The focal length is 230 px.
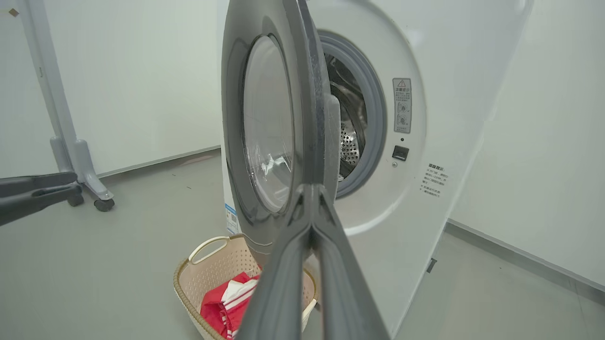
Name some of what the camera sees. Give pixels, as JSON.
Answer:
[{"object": "perforated steel drum", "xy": [347, 136]}]

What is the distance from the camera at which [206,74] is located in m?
1.09

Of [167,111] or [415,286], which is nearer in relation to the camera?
[415,286]

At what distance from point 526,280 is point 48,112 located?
1.73 meters

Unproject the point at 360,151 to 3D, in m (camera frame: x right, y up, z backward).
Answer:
(0.103, 0.067, -0.413)

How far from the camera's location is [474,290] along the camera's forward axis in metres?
0.69

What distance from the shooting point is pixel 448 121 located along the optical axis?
0.949ft

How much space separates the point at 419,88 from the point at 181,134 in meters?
1.07

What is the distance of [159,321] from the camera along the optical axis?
0.52 meters

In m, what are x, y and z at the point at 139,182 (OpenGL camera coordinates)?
(-0.784, 0.030, -1.111)

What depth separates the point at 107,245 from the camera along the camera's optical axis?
71.7 centimetres

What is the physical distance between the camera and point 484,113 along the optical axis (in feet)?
0.87

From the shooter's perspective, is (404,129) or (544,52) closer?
(404,129)

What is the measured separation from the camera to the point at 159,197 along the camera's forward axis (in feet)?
3.29

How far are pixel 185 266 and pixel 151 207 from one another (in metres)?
0.57

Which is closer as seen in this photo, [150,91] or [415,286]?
[415,286]

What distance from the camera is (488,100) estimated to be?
0.849ft

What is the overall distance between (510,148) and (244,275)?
2.920ft
